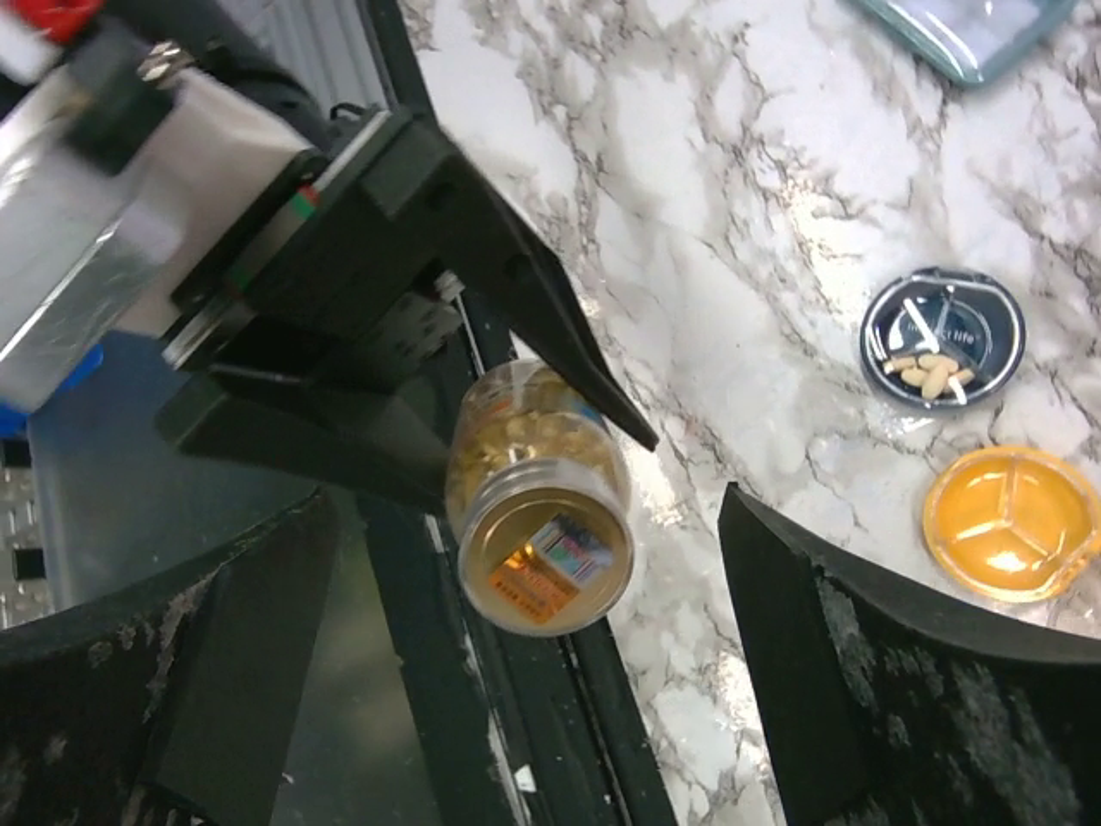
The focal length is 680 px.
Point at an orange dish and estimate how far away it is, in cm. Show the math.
Location: (1008, 522)
Edges: (955, 580), (1070, 464)
Apparent size = sqrt((1070 - 955)**2 + (580 - 464)**2) = 163 px
Physical size ~ 7.6 cm
Depth = focal length * physical size / apparent size = 680 * 7.6 / 163 = 31.7 cm
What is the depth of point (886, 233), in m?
0.376
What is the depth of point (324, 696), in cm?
49.8
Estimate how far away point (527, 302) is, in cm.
18.3
